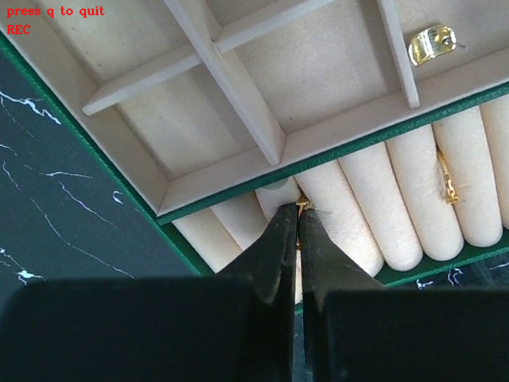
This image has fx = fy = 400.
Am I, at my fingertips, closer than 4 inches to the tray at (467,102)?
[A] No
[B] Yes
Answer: B
